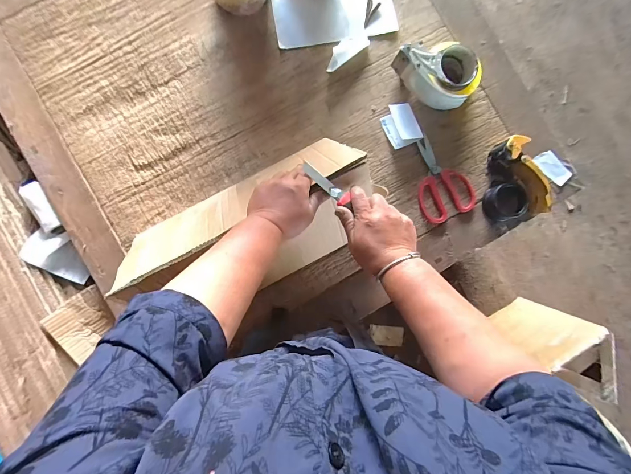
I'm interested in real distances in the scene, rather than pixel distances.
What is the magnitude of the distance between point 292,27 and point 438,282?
598mm

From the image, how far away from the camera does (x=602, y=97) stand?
4.162 feet

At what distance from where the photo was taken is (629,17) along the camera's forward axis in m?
1.24

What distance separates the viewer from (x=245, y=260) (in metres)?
0.37

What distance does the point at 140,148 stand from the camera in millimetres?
658

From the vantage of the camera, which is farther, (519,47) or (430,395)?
(519,47)

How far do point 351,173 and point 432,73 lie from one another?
29.6 cm

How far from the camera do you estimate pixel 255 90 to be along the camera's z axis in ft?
2.17

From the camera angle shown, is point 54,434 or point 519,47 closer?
point 54,434

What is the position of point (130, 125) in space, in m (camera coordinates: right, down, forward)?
(-0.380, -0.228, 0.656)

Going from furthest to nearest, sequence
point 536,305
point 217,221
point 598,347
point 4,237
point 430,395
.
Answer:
point 536,305, point 598,347, point 4,237, point 217,221, point 430,395

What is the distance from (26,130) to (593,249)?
1935 mm

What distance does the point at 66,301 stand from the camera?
0.65 m

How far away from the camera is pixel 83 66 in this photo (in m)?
0.65

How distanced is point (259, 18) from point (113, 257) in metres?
0.57

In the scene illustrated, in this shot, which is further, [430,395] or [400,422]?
[430,395]

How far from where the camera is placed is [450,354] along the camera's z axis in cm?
34.9

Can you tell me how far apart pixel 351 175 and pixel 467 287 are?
39.14 inches

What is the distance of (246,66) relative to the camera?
66.1 centimetres

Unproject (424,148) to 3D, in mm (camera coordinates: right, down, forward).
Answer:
(227, -183, 666)

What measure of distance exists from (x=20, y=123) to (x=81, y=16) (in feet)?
0.81

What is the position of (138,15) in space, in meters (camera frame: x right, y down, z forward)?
(-0.362, -0.454, 0.654)

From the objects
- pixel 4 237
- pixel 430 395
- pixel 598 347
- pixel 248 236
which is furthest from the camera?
pixel 598 347
